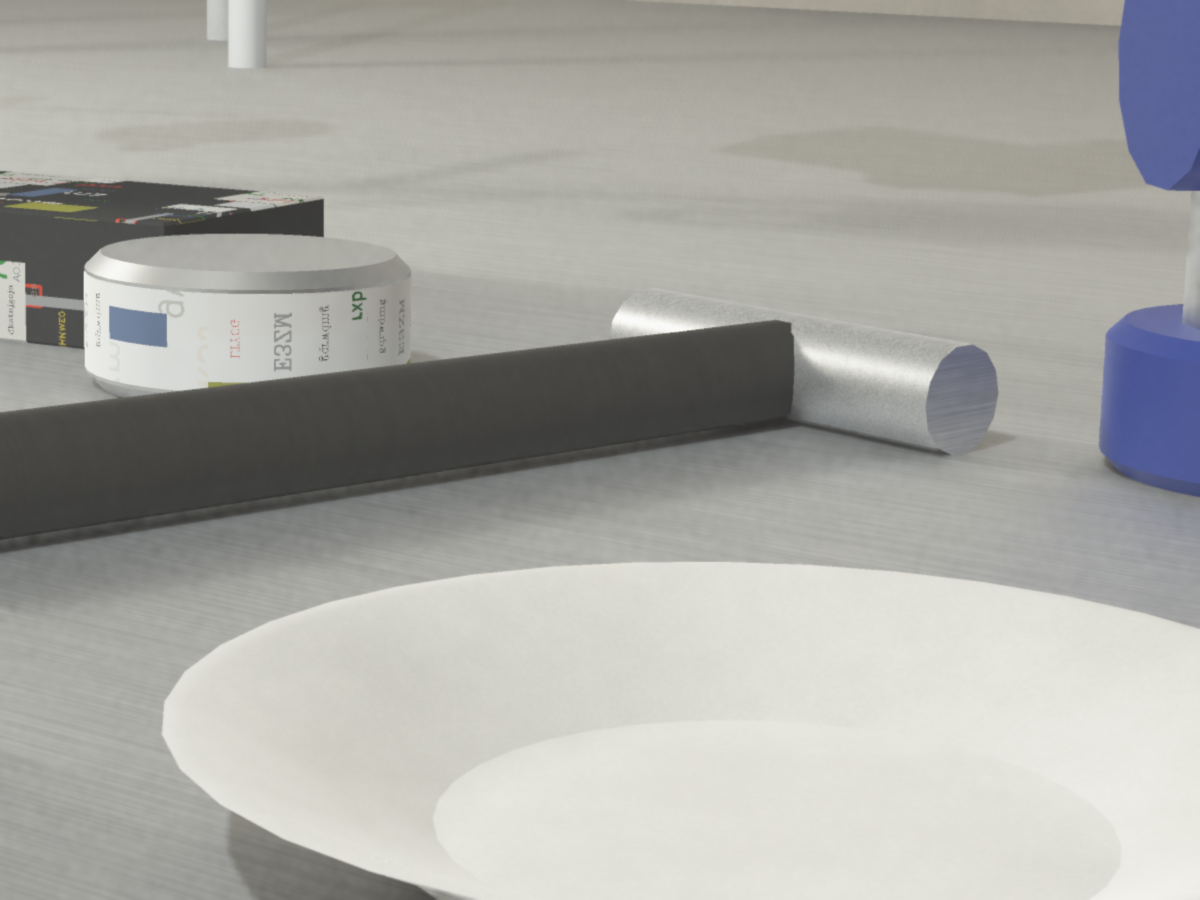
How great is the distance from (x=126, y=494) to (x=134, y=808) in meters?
0.166

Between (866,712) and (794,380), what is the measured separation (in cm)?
25.5

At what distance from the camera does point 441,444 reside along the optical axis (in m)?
0.592

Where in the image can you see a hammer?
[489, 411]

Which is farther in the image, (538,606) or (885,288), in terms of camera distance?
(885,288)

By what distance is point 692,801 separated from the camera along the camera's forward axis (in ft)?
1.240

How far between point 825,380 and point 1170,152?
102 millimetres

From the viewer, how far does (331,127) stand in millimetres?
1507

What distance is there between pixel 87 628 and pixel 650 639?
10.7cm

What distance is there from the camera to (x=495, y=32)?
263.9 cm

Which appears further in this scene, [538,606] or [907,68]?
[907,68]

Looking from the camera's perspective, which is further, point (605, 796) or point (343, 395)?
point (343, 395)

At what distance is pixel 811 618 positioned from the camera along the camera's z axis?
0.435 m

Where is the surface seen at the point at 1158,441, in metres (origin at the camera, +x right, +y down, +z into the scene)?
(0.126, -0.002, 0.607)

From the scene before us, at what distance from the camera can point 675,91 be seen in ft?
6.153

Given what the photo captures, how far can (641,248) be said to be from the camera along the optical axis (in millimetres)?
1016

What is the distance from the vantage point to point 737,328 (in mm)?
664

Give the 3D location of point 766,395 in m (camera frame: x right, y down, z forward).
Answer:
(0.041, -0.013, 0.660)
